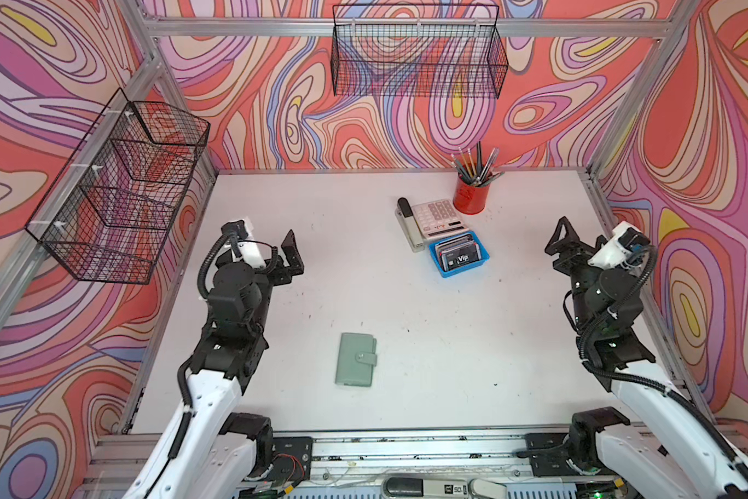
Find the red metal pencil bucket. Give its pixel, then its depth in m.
(468, 198), 1.077 m
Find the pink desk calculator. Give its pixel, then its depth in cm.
(442, 218), 110.1 cm
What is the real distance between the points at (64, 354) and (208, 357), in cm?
35.3
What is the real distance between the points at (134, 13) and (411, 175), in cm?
81.0
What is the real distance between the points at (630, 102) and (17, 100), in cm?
131.8
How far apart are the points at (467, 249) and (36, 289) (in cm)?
84.4
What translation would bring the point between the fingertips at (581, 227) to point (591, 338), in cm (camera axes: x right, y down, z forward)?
-6.5, 16.1, -16.5
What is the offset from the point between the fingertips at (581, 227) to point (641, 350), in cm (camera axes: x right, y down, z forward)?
0.2, 17.5, -18.0
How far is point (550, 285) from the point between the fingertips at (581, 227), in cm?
26.7
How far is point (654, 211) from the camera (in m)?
1.01
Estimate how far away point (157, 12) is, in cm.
90.6
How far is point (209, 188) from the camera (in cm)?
123.6
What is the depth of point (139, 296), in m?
0.91
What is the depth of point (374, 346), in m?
0.88
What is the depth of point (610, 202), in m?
1.23
